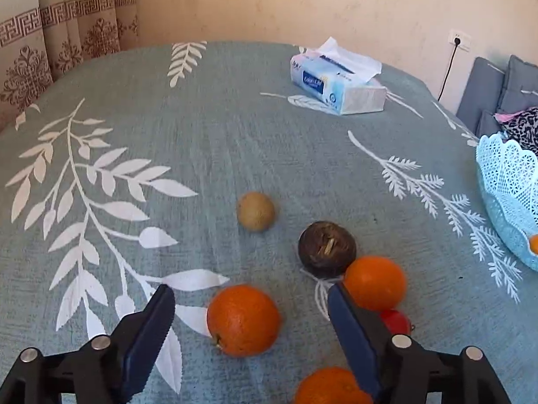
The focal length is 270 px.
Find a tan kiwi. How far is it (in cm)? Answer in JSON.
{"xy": [256, 210], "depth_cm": 18.3}
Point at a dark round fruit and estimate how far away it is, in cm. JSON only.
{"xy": [327, 249], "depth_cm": 16.1}
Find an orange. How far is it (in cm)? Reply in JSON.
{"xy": [244, 319], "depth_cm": 11.9}
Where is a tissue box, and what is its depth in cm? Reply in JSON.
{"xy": [337, 81], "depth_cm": 29.9}
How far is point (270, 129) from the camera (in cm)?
28.1
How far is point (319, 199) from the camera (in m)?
0.220
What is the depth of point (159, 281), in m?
0.161
